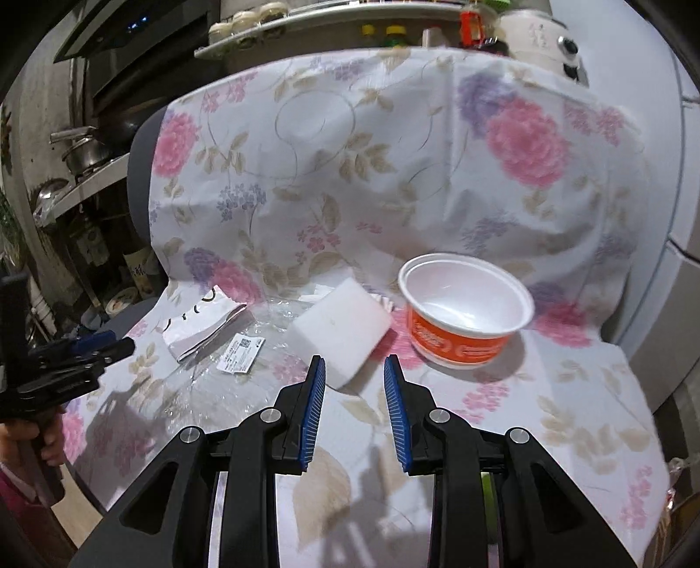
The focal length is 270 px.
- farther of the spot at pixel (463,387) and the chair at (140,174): the chair at (140,174)
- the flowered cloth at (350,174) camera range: 27.6 cm
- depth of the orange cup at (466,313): 32.4 cm
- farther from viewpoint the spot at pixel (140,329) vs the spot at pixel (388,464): the spot at pixel (140,329)
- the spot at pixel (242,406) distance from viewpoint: 22.3 cm
